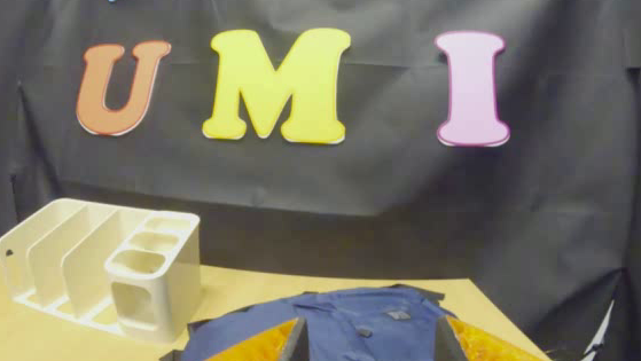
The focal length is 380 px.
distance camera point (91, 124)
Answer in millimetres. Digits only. 943
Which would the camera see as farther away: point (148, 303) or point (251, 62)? point (251, 62)
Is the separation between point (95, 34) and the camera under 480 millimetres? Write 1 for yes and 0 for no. 0
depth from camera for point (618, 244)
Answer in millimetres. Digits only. 684
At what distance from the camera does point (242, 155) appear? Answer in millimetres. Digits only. 869
